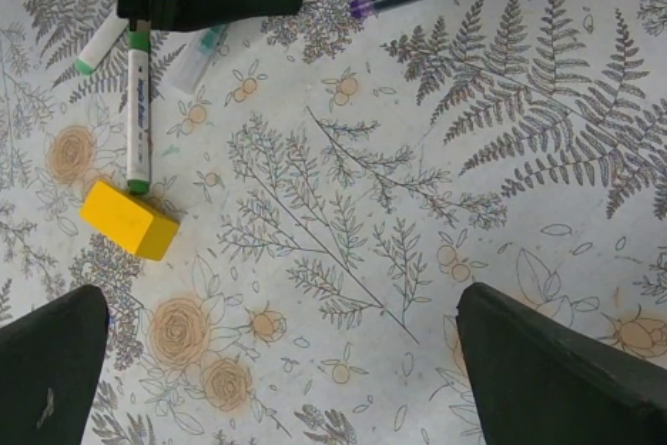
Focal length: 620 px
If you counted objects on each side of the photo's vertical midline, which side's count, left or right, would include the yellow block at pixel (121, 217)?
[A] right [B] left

B

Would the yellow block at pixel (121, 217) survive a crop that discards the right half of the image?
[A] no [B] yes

B

